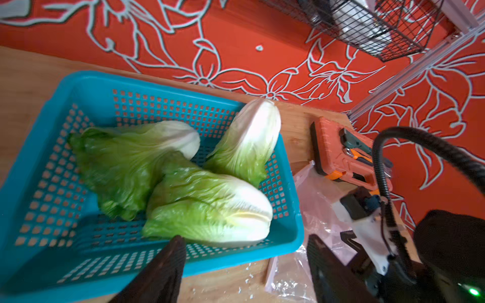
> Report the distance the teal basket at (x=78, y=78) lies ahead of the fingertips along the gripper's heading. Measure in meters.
~0.183 m
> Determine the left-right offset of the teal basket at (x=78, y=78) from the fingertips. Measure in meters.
0.227 m left
